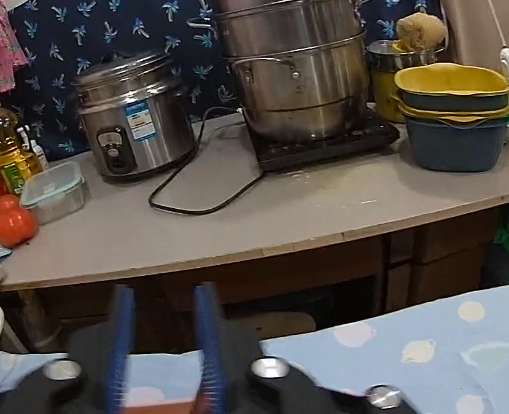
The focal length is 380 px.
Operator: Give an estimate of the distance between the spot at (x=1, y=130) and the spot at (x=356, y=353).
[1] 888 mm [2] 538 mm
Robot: [1]
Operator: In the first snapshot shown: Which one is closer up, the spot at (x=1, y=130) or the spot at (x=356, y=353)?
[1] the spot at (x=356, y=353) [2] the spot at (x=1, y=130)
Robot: [1]
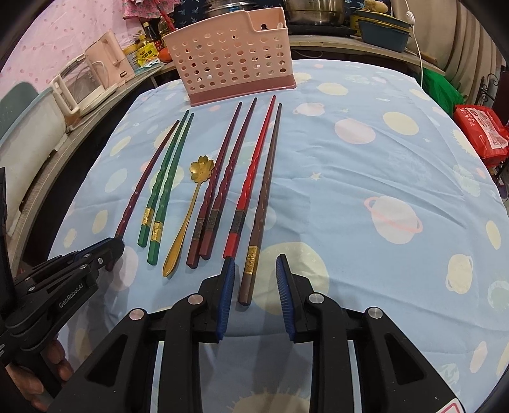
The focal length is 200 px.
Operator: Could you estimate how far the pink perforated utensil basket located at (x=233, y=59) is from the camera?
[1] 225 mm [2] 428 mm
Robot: [1]
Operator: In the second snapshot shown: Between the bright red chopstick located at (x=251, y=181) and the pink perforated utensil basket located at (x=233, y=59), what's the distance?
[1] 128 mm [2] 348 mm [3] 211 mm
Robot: [3]
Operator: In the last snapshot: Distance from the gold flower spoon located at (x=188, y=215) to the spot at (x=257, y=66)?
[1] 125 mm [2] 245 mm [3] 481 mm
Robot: [2]
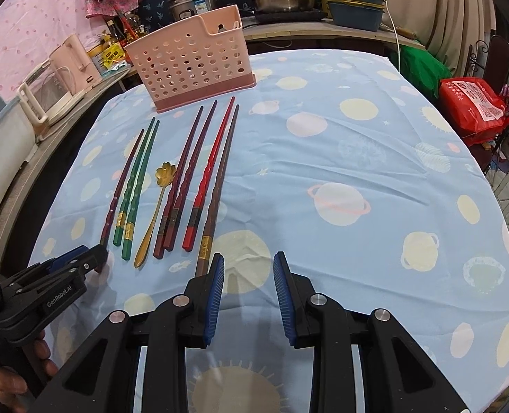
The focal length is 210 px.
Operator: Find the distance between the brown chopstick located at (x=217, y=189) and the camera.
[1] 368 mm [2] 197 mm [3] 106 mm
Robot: [2]
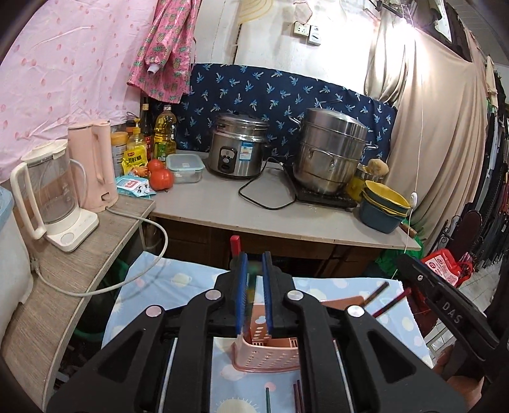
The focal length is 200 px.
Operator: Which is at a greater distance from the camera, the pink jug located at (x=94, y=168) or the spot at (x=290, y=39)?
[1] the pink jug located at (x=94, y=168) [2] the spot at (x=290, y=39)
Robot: [2]
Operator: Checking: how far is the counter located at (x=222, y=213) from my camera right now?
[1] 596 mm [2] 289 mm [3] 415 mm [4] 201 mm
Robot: [1]
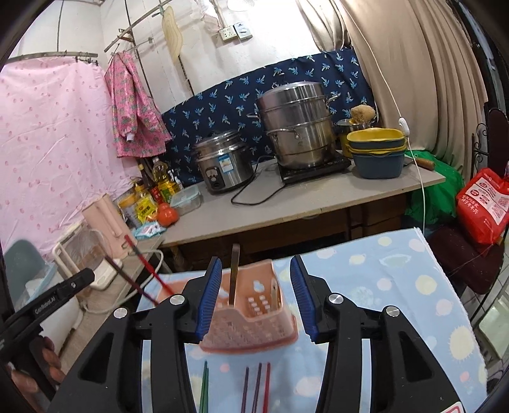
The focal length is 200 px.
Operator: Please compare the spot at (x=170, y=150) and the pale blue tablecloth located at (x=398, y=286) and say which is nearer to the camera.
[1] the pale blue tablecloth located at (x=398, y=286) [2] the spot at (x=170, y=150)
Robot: [1]
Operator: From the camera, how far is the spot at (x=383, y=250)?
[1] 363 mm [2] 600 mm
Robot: [1]
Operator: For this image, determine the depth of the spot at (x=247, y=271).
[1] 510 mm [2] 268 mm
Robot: [2]
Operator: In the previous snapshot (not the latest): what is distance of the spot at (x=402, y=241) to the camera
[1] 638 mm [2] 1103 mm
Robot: [1]
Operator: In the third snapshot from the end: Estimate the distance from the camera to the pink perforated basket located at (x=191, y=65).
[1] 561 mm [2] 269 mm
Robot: [2]
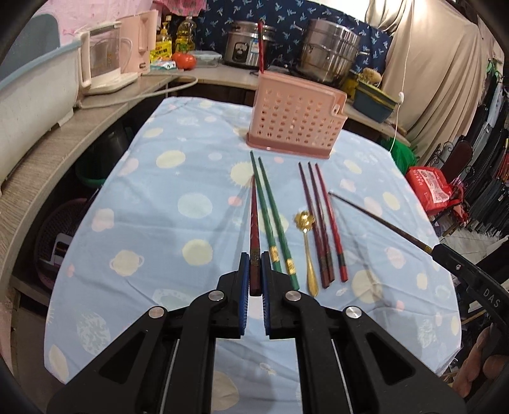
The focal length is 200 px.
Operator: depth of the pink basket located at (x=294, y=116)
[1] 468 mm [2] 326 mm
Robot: [2]
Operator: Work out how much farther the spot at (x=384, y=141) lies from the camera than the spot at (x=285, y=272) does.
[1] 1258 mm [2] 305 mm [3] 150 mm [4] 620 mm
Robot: [4]
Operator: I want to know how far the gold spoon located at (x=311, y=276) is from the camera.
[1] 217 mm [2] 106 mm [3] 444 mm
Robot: [1]
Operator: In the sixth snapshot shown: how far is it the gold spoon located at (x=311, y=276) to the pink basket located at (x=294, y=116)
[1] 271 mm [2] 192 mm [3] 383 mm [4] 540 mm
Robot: [1]
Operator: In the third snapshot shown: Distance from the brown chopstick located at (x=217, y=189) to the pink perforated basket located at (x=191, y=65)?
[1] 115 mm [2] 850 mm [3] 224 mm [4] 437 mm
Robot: [3]
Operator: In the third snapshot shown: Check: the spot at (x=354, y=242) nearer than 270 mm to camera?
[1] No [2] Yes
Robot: [2]
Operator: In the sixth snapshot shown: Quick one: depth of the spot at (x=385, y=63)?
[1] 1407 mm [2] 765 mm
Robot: [2]
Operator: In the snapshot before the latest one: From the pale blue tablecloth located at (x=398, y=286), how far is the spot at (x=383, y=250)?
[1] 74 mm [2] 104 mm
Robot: [2]
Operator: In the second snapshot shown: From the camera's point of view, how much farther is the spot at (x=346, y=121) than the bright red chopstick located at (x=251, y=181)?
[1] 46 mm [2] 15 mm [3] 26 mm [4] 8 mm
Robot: [3]
